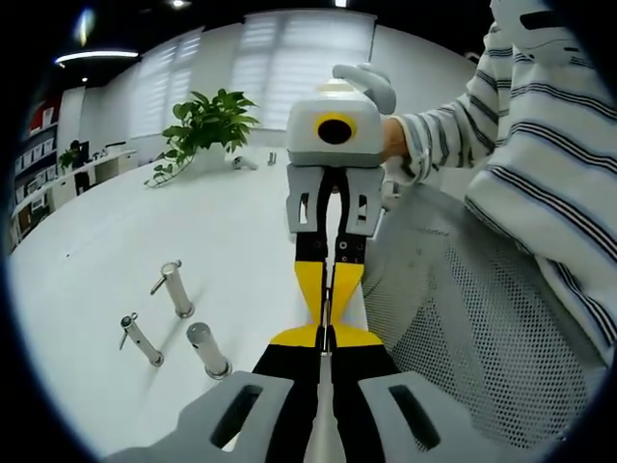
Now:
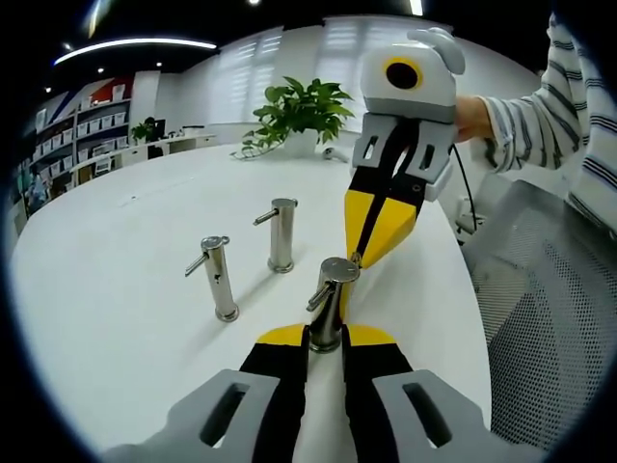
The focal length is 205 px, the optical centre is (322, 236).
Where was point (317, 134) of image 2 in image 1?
[224, 146]
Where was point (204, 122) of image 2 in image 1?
[126, 137]
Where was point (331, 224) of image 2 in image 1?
[226, 256]
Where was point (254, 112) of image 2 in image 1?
[165, 132]
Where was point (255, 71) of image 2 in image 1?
[174, 77]
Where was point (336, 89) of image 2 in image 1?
[241, 97]
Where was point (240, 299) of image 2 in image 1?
[162, 347]
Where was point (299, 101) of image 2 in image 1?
[205, 115]
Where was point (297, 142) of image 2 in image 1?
[205, 157]
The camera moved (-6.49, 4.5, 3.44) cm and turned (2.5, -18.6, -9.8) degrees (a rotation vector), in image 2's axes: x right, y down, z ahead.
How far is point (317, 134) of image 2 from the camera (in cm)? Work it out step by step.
In image 1: (224, 146)
Lens distortion: too large to triangulate
Estimated depth ≈ 75.9 cm
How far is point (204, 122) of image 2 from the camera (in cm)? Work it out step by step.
In image 1: (126, 137)
Lens distortion: too large to triangulate
Estimated depth ≈ 303.6 cm
